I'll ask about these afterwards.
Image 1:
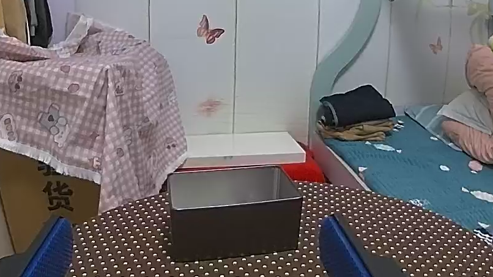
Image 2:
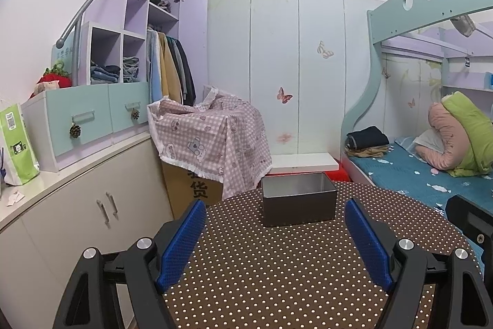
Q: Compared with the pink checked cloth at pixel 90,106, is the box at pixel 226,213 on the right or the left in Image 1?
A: Right.
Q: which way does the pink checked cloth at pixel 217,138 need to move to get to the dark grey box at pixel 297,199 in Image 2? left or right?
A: Right.
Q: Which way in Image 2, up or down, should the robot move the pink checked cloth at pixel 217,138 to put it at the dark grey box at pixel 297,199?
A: Down.
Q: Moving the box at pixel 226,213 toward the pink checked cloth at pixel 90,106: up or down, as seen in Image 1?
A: Up.
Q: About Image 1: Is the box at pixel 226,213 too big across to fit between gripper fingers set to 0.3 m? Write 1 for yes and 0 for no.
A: 0
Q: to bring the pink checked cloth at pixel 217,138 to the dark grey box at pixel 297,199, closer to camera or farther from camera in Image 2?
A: Closer.
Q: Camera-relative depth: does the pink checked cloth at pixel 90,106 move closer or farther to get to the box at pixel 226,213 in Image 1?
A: Closer.
